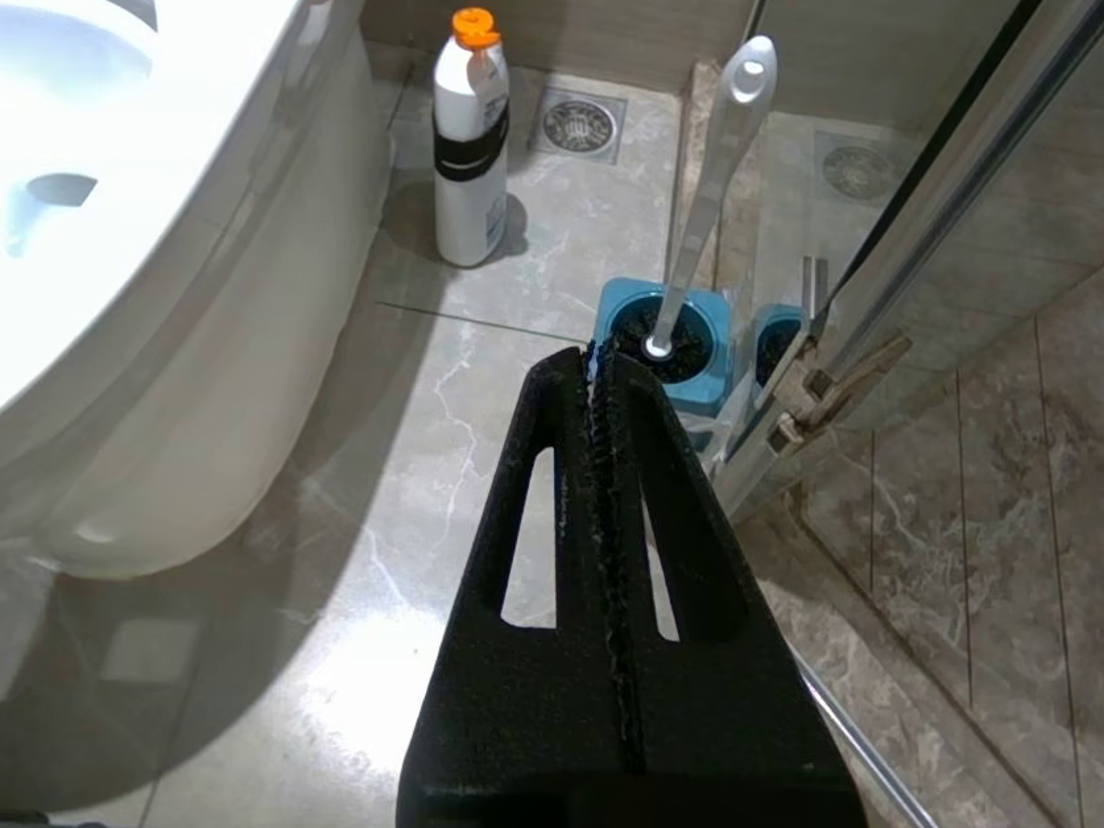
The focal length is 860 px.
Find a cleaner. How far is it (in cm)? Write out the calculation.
Location: (474, 86)
Endpoints: (434, 137), (507, 137)
Size in the image = 507 - 434 = 73 px
Actual size: about 6.1 cm
Depth = focal length * actual size / size in the image = 860 * 6.1 / 73 = 71.9 cm
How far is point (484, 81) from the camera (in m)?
0.666
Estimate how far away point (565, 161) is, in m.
0.938
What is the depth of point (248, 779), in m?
0.630
